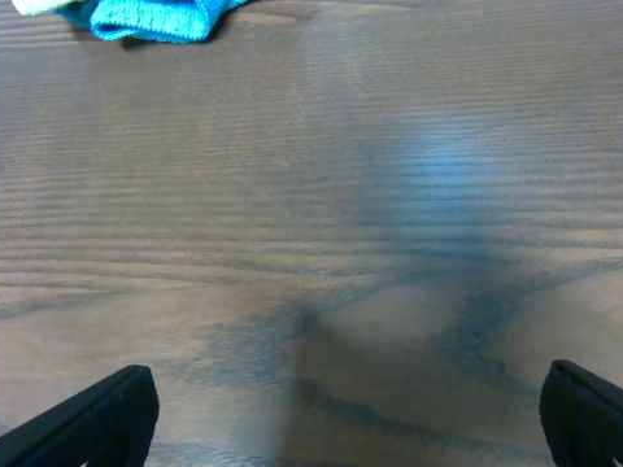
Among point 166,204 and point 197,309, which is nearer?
point 197,309

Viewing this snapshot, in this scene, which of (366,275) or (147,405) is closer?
(147,405)

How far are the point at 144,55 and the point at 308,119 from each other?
0.420ft

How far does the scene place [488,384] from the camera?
0.546 ft

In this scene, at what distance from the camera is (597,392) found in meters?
0.072

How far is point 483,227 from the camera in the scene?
0.641 feet

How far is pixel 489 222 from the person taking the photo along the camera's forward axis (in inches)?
7.71

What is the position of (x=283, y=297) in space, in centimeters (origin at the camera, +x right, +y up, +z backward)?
(-1.2, -3.0, -19.7)

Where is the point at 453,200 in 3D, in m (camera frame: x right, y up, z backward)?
(0.070, 0.016, -0.204)

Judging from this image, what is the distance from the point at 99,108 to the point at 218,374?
0.605 feet

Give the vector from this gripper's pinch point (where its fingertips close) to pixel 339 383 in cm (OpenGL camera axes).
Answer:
(0.6, -2.9, -8.2)

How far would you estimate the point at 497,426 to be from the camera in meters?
0.160

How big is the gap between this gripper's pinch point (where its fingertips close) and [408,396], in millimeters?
88

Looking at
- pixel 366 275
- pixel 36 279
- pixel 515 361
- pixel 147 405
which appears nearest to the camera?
pixel 147 405

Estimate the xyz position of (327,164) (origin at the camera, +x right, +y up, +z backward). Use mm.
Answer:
(9, 37, -224)

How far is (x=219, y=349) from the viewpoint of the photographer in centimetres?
19.1

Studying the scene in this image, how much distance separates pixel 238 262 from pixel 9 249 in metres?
0.126

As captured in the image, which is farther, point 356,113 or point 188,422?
point 356,113

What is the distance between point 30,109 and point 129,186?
0.100m

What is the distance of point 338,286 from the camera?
19.5cm

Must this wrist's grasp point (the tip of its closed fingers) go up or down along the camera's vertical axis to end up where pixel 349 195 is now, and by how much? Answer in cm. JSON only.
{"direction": "up", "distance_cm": 5.3}

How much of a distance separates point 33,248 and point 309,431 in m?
0.173

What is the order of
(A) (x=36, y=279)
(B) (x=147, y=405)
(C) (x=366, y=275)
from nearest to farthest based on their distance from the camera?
(B) (x=147, y=405)
(C) (x=366, y=275)
(A) (x=36, y=279)

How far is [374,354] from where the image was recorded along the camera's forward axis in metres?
0.179

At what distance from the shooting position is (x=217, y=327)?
0.642ft

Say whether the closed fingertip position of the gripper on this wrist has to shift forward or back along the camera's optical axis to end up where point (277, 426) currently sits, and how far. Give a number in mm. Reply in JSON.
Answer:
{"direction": "forward", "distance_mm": 79}

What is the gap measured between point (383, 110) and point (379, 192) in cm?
5.3
